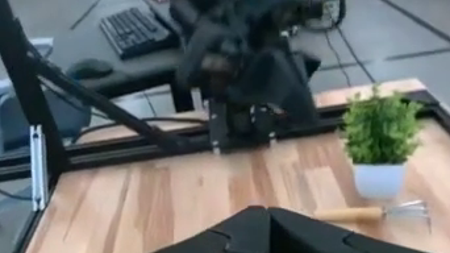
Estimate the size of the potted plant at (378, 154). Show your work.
Actual size ~ 15.5 cm
Opposite edges: (376, 198), (383, 94)
Size in the image = sqrt((383 - 376)**2 + (198 - 94)**2) = 104 px
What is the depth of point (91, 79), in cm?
103.0
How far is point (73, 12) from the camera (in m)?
3.86
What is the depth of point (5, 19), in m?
0.67
